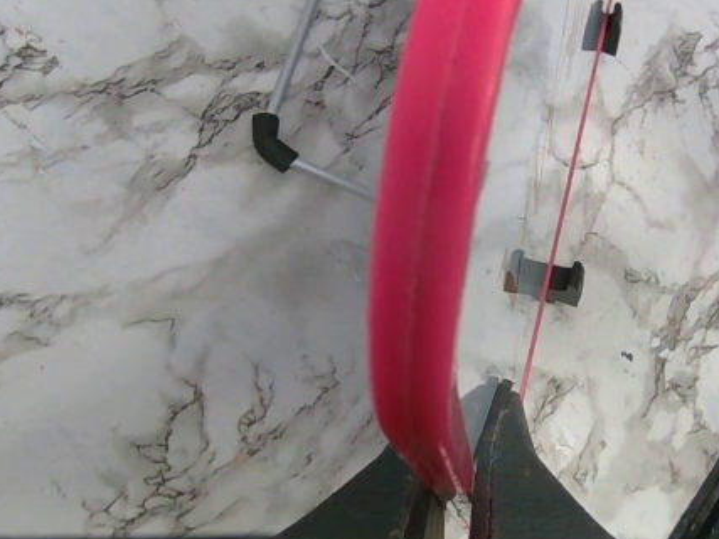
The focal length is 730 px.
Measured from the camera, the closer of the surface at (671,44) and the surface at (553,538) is the surface at (553,538).
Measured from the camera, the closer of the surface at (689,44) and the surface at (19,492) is the surface at (19,492).
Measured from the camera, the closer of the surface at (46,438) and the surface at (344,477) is the surface at (46,438).
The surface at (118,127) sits 29.7 cm from the camera.
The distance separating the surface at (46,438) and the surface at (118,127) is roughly 11.6 cm.
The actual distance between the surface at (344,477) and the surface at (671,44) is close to 35.6 cm.
